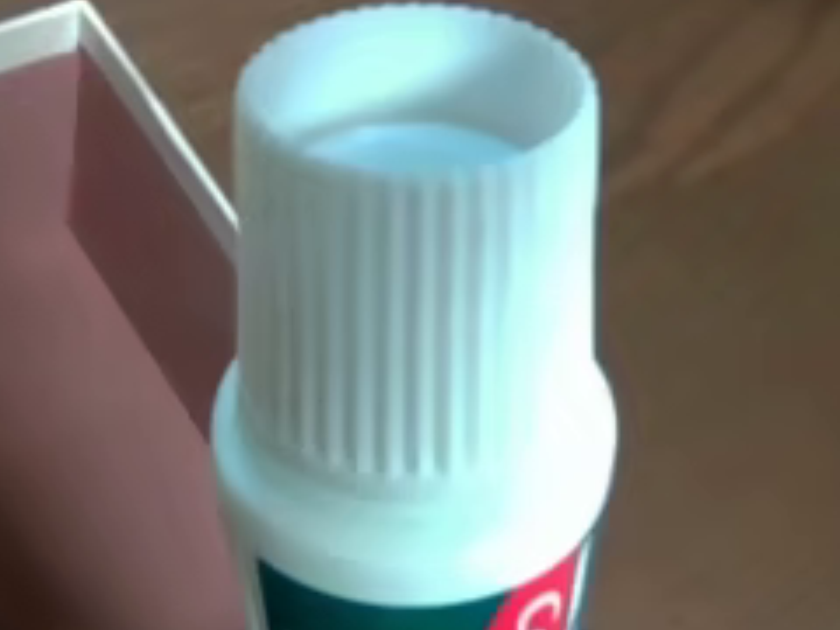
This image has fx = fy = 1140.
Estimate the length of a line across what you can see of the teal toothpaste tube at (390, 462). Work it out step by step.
Real span ≈ 2.3 cm
Opposite edges: (218, 462), (610, 462)
Span in pixels = 610 - 218 = 392 px
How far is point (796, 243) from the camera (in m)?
0.379
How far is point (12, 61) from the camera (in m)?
0.227
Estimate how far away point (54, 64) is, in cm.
23.1
